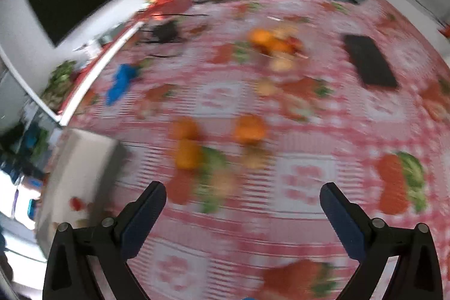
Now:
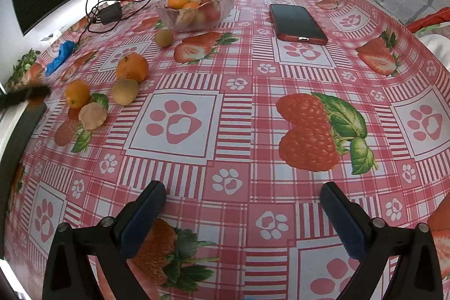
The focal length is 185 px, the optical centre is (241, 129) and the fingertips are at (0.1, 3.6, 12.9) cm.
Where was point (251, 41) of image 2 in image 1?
[343, 93]
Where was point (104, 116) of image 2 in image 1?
[228, 177]
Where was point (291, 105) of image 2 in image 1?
[384, 167]
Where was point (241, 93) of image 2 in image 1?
[350, 156]
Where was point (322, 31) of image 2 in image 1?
[391, 72]
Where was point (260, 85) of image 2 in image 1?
[361, 147]
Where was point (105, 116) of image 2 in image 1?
[229, 177]
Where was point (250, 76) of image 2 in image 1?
[352, 137]
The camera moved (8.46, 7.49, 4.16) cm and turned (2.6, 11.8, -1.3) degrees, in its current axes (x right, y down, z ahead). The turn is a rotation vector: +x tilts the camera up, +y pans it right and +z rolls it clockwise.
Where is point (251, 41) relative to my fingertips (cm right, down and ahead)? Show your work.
Same point in image 1: (343, 93)
Lens distortion: large, but it mostly cancels out here
Without the rotation = (343, 93) rotated by (-2.6, -11.8, 1.3) degrees = (298, 106)
Shift in y = 106 − 41 = 65 px
Pixels from centre = 106 − 129 = -23 px
Depth = (focal length × move down − pixels from centre × move ahead) ÷ shift = (185 × 7.49 − (-23) × 4.16) ÷ 65 = (1385.65 − (-95.68)) ÷ 65 = 1481.33 ÷ 65 = 22.8 cm
Right of the camera ≈ 1.3 cm
Down from the camera ≈ -11.6 cm
From the fingertips = (right, down, depth) − fingertips = (1.3, -11.6, 22.8) − (0.1, 3.6, 12.9) = (1.2, -15.2, 9.9) cm
Would the fingertips close on that exact spot? no
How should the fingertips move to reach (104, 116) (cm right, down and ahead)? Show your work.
Same point in image 1: (228, 177)
Lens distortion: too large to triangulate
Estimated depth ≈ 14.1 cm
Right of the camera ≈ -13.1 cm
Down from the camera ≈ -1.2 cm
From the fingertips = (right, down, depth) − fingertips = (-13.1, -1.2, 14.1) − (0.1, 3.6, 12.9) = (-13.2, -4.8, 1.2) cm
Would the fingertips close on that exact spot? no
